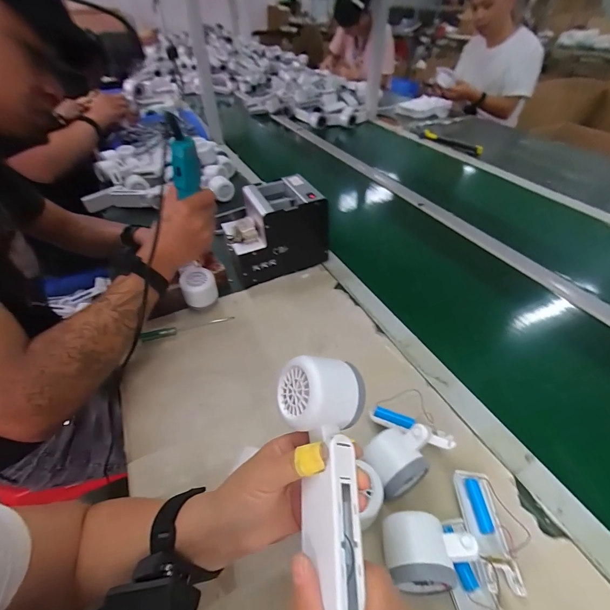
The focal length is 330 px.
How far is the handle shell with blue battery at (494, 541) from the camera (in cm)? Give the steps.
Edges: (473, 472), (515, 594)
Real span ≈ 13.4 cm
Span in the image = √((515 - 473)² + (594 - 472)²) = 129 px
Depth = focal length × real span / span in the image = 330 × 13.4 / 129 = 34.3 cm
